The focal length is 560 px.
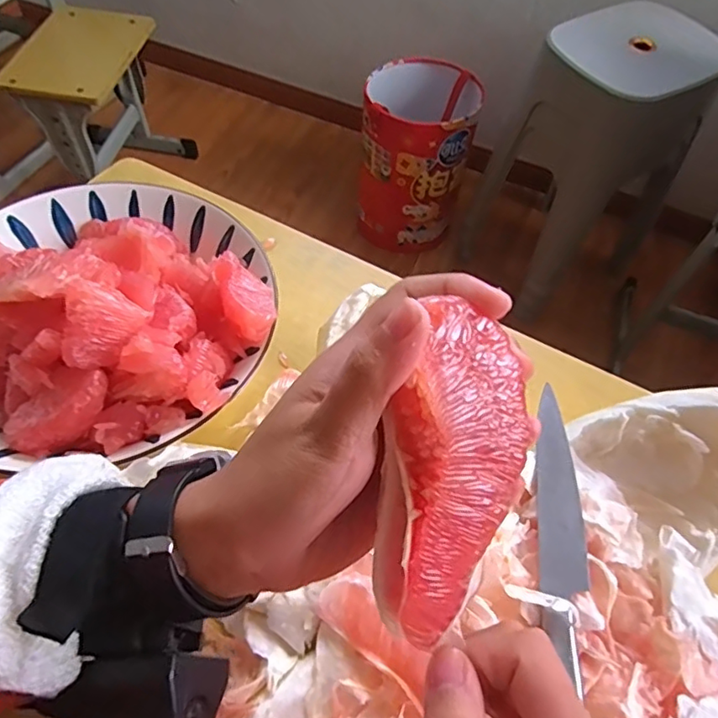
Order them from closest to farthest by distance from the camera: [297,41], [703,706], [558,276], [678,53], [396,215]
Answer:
[703,706] < [678,53] < [558,276] < [396,215] < [297,41]

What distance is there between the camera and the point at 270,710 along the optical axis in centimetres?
25.1

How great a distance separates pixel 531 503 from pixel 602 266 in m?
1.275

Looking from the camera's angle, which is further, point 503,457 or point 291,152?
point 291,152

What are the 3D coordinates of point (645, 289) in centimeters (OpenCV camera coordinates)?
(79.5, -19.3, 154.2)

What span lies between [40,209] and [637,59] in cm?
104.7

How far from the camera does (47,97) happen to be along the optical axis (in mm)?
1147

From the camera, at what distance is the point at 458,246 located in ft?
4.728

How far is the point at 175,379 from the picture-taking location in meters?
0.285

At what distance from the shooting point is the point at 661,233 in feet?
4.900

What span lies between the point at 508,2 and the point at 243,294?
4.489 feet

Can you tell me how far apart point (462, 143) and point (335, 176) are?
1.791 ft

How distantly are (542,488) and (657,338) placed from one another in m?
1.179

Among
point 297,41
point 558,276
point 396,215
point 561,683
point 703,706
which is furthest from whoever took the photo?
point 297,41

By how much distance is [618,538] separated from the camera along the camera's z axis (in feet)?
0.956

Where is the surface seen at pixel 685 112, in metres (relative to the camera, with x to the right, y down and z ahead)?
(0.591, -0.445, 1.009)

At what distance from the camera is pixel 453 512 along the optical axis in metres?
0.180

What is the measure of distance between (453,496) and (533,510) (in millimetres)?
140

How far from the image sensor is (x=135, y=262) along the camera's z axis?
0.312 meters

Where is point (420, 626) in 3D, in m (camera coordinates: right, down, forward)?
(0.020, 0.086, 0.177)

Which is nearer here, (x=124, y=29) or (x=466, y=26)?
(x=124, y=29)

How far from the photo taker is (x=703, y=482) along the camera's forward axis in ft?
0.980

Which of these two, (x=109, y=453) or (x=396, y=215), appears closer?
(x=109, y=453)
